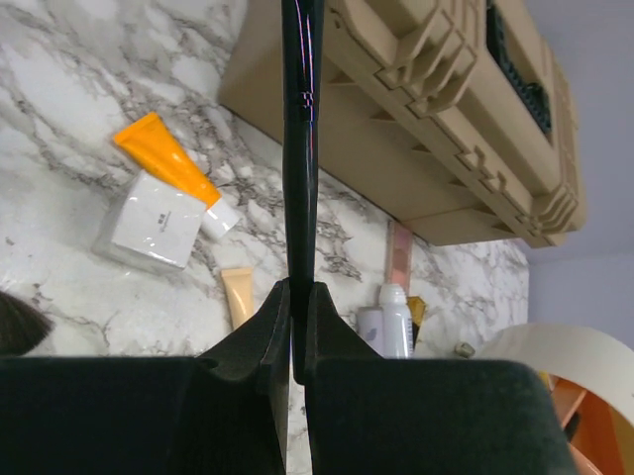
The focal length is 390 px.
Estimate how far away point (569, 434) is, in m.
0.383
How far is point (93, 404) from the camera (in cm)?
3.2
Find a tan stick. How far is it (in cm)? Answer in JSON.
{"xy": [236, 297], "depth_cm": 35.3}
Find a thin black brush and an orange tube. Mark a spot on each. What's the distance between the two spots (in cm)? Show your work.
Thin black brush: at (300, 147), depth ≈ 12.4 cm
Orange tube: at (167, 159), depth ≈ 32.3 cm
Offset in the image plane ≈ 12.7 cm
Depth offset = 32.3 - 12.4 = 19.9 cm
Total distance = √(offset in the image plane² + depth offset²) = √(12.7² + 19.9²) = 23.6 cm
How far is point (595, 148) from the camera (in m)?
0.631
